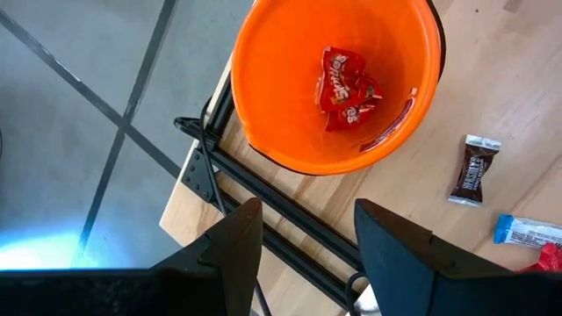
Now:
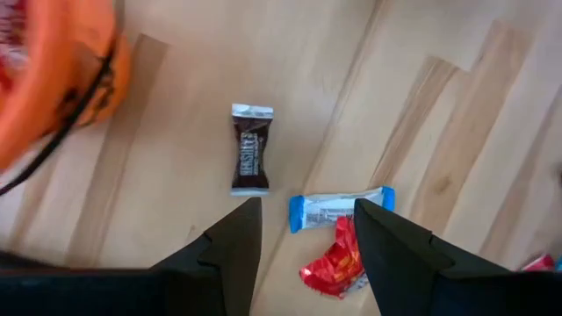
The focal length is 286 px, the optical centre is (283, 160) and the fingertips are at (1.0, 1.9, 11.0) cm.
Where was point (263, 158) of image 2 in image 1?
[482, 179]
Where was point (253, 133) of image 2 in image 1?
[480, 159]
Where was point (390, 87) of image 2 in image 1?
out of view
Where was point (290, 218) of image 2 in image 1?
[495, 230]
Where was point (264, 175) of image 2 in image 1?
[481, 191]
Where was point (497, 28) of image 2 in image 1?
out of view
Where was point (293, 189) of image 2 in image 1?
[502, 208]
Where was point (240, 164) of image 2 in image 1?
[464, 179]
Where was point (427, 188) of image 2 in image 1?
out of view
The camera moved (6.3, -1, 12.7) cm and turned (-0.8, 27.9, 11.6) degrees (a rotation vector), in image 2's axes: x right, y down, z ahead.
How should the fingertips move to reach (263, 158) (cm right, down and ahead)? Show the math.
Match in image 1: (482, 179)
Lens distortion: small
Without the rotation = (482, 179) rotated by (0.8, -27.9, -11.6) degrees = (318, 151)
Parallax in x = 318 - 263 = 55 px
Pixels from centre = 318 - 283 = 35 px
Depth = (focal length * move right - pixels from centre * move ahead) / parallax = (286 * 6.3 - 35 * 12.7) / 55 = (1801.8 - 444.5) / 55 = 1357.3 / 55 = 24.7 cm
Right of the camera = (x - centre x) * depth / focal length = (263 - 283) * 24.7 / 286 = -1.7 cm
Down from the camera = (y - centre y) * depth / focal length = (158 - 160) * 24.7 / 286 = -0.2 cm
From the fingertips = (right, down, depth) - fingertips = (-1.7, -0.2, 24.7) - (1.0, 1.9, 11.0) = (-2.7, -2.1, 13.7) cm
Between the fingers? no
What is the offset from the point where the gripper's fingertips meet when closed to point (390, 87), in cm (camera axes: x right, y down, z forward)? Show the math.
Match in image 1: out of view, so can't triangulate
Depth by eye: about 24.0 cm
Right of the camera = (x - centre x) * depth / focal length = (390 - 283) * 24.0 / 286 = 9.0 cm
Down from the camera = (y - centre y) * depth / focal length = (87 - 160) * 24.0 / 286 = -6.1 cm
From the fingertips = (right, down, depth) - fingertips = (9.0, -6.1, 24.0) - (1.0, 1.9, 11.0) = (8.0, -8.0, 13.0) cm
Between the fingers? no
